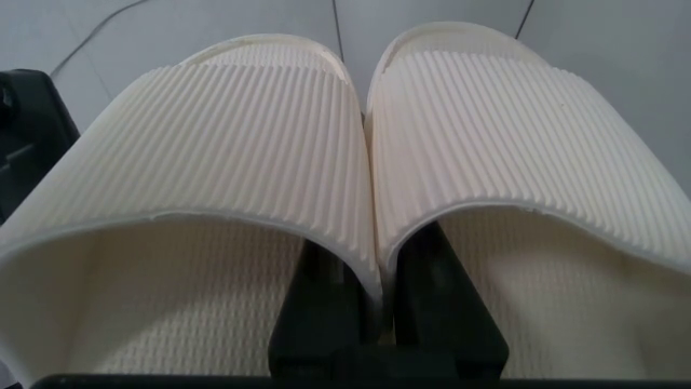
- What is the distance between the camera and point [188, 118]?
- Looks like 103 millimeters.
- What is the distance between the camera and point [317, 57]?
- Looks like 171 millimeters.
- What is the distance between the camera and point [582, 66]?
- Looks like 392 millimeters.
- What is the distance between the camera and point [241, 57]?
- Looks like 170 millimeters.
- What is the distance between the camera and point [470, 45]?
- Looks like 172 millimeters.
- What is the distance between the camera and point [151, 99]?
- Looks like 110 millimeters.
